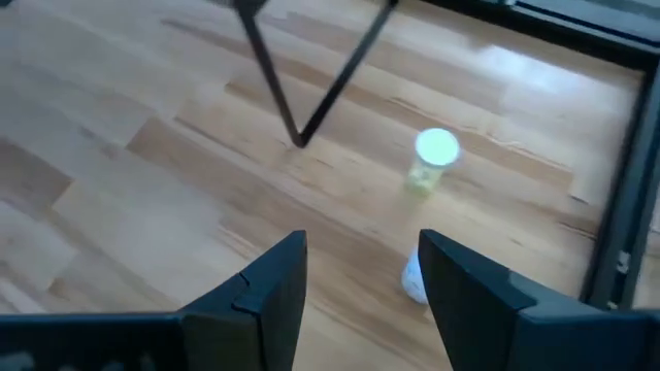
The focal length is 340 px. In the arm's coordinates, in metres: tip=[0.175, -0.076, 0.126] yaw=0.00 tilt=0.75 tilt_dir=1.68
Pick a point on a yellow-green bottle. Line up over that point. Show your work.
Yellow-green bottle: pixel (431, 160)
Spot straight below the gripper: (372, 286)
Error right in the picture ≈ 0.040 m
Error up in the picture ≈ 0.069 m
Picture right, in the arm's axes = (cos(yaw), sin(yaw)) = (cos(0.00), sin(0.00)) = (1.000, 0.000)
Picture up, in the arm's axes = (-sin(yaw), cos(yaw)) = (0.000, 1.000)
Move = error right · picture right + error up · picture up = 0.040 · (1.000, 0.000) + 0.069 · (0.000, 1.000) = (0.040, 0.069) m
New position = tip + move = (0.175, -0.076) + (0.040, 0.069) = (0.215, -0.007) m
Distance to move = √(0.040² + 0.069²) = 0.080 m
Lined up before moving (within 0.02 m)? 0.080 ≥ 0.02, so no
